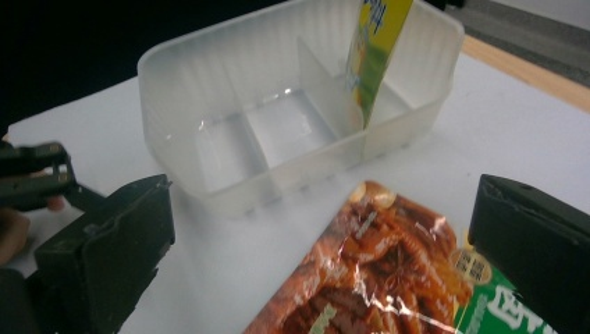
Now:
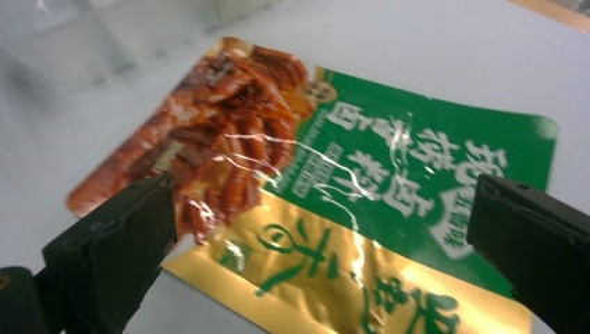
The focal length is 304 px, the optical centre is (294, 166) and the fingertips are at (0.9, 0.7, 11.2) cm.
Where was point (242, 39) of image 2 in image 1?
[385, 186]
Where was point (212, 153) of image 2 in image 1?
[366, 329]
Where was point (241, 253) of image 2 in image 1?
out of view
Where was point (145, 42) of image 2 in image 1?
[295, 181]
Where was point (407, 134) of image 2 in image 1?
out of view
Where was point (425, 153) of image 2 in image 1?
out of view
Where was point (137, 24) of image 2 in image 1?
[294, 172]
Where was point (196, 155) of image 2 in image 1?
[351, 327]
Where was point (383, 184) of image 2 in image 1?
out of view
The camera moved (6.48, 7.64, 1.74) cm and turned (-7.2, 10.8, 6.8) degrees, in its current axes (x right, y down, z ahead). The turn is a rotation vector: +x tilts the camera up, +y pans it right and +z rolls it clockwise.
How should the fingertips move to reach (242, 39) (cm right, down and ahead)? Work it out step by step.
Match in image 1: (385, 186)
Lens distortion: small
Without the rotation = (385, 186) rotated by (7.2, -10.8, -6.8) degrees = (325, 140)
Parallax in y = 140 − 39 = 101 px
Pixels from centre = 140 − 166 = -26 px
Depth = (focal length × move down − pixels from centre × move ahead) ÷ parallax = (304 × 7.64 − (-26) × 1.74) ÷ 101 = (2322.56 − (-45.24)) ÷ 101 = 2367.8 ÷ 101 = 23.4 cm
Right of the camera = (x − centre x) × depth ÷ focal length = (242 − 294) × 23.4 ÷ 304 = -4.0 cm
Down from the camera = (y − centre y) × depth ÷ focal length = (39 − 166) × 23.4 ÷ 304 = -9.8 cm
Offset = (right, down, depth) − fingertips = (-4.0, -9.8, 23.4) − (0.9, 0.7, 11.2) = (-4.9, -10.5, 12.2) cm
Between the fingers? no
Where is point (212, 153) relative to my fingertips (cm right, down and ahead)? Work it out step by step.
Match in image 1: (366, 329)
Lens distortion: small
Without the rotation = (366, 329) rotated by (7.2, -10.8, -6.8) degrees = (320, 273)
Parallax in y = 273 − 153 = 120 px
Pixels from centre = 273 − 166 = 107 px
Depth = (focal length × move down − pixels from centre × move ahead) ÷ parallax = (304 × 7.64 − 107 × 1.74) ÷ 120 = (2322.56 − 186.18) ÷ 120 = 2136.38 ÷ 120 = 17.8 cm
Right of the camera = (x − centre x) × depth ÷ focal length = (212 − 294) × 17.8 ÷ 304 = -4.8 cm
Down from the camera = (y − centre y) × depth ÷ focal length = (153 − 166) × 17.8 ÷ 304 = -0.8 cm
Offset = (right, down, depth) − fingertips = (-4.8, -0.8, 17.8) − (0.9, 0.7, 11.2) = (-5.7, -1.5, 6.6) cm
Between the fingers? no
